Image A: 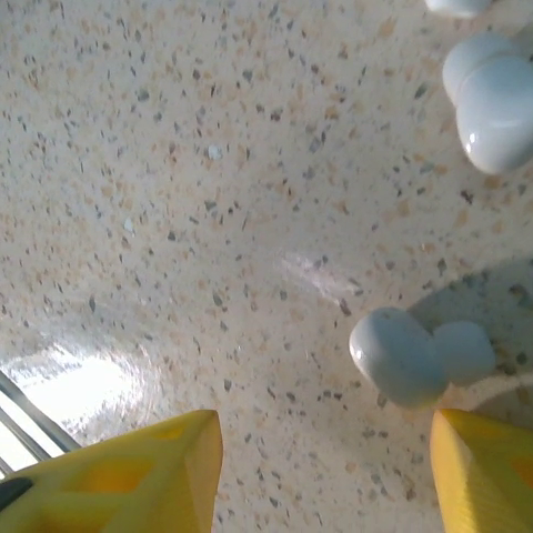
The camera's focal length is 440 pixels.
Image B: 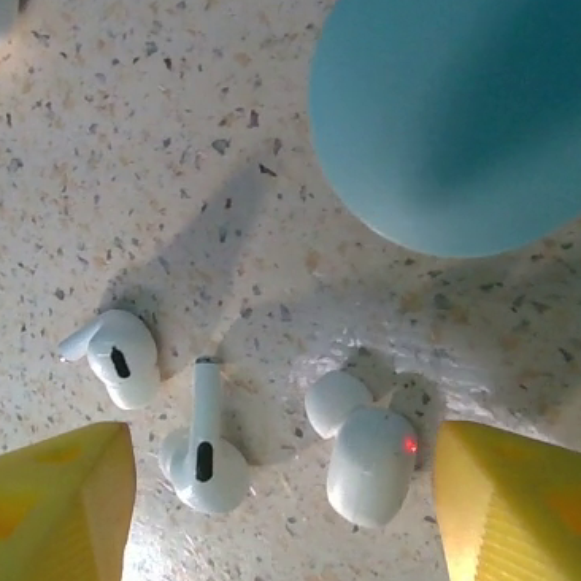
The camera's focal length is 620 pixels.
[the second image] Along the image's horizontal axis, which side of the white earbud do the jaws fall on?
right
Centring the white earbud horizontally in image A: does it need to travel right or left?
left
